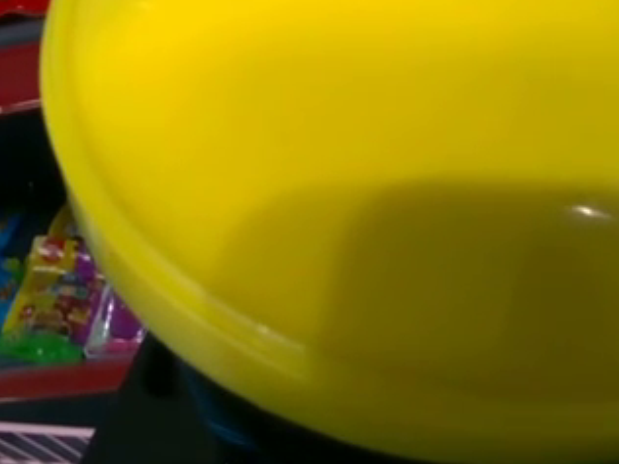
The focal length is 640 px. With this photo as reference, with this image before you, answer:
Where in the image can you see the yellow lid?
(478, 157)

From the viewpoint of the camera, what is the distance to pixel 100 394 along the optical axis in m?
0.733

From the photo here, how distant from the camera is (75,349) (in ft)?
2.351

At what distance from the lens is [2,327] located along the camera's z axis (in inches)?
29.09

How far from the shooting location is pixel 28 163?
0.862m

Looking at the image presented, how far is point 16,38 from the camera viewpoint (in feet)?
1.289

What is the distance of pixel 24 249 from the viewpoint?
81.9 centimetres

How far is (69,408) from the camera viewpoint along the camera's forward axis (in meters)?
0.746

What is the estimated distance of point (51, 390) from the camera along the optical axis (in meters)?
0.729
